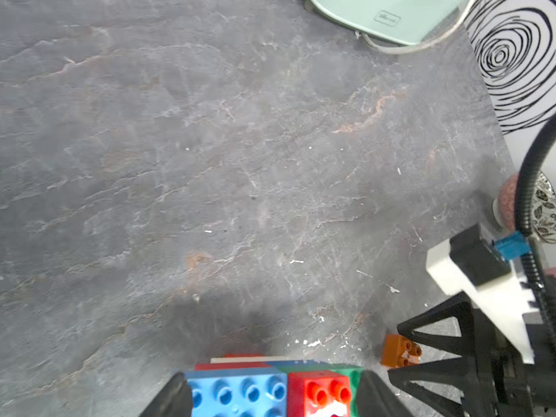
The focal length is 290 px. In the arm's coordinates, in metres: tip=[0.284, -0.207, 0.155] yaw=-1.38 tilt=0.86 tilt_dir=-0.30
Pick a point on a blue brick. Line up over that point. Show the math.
Blue brick: pixel (240, 397)
Going straight down, the gripper lands at: (179, 338)
Error right in the image ≈ 0.018 m
Error up in the image ≈ -0.023 m
Image right, in the arm's axes = (cos(yaw), sin(yaw)) = (cos(-1.38), sin(-1.38)) = (0.190, -0.982)
Image up, in the arm's axes = (-sin(yaw), cos(yaw)) = (0.982, 0.190)
Move = error right · image right + error up · image up = 0.018 · (0.190, -0.982) + (-0.023) · (0.982, 0.190) = (-0.019, -0.022) m
Target = tip + move = (0.284, -0.207) + (-0.019, -0.022) = (0.265, -0.229) m
Length of the move = √((-0.019)² + (-0.022)²) = 0.029 m
Lined up before the move (within 0.02 m)? 0.029 ≥ 0.02, so no
